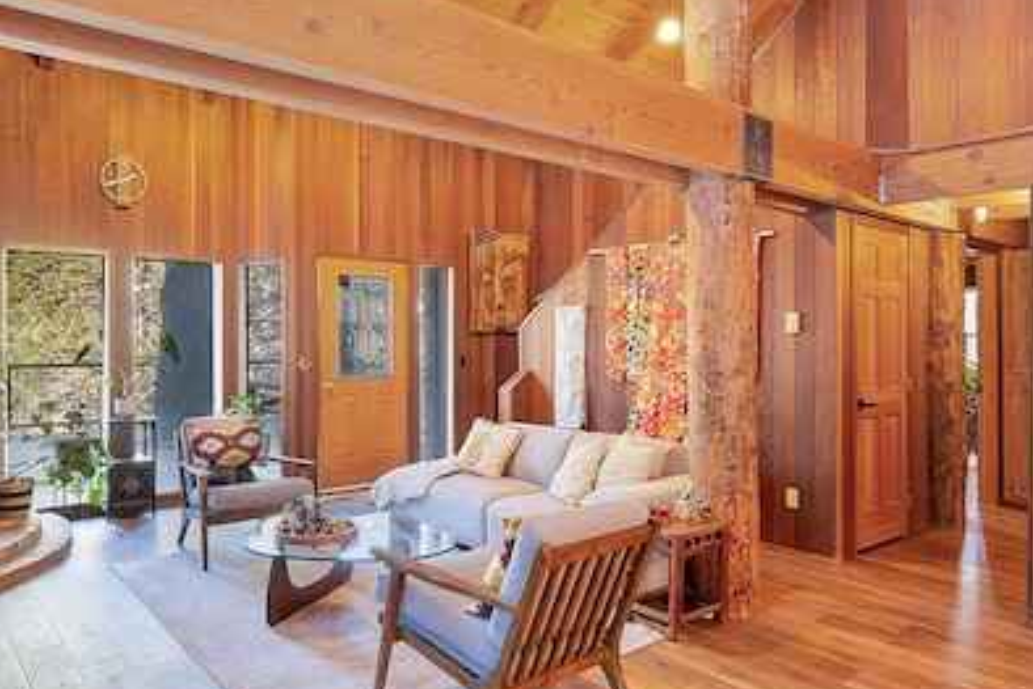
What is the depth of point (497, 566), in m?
2.755
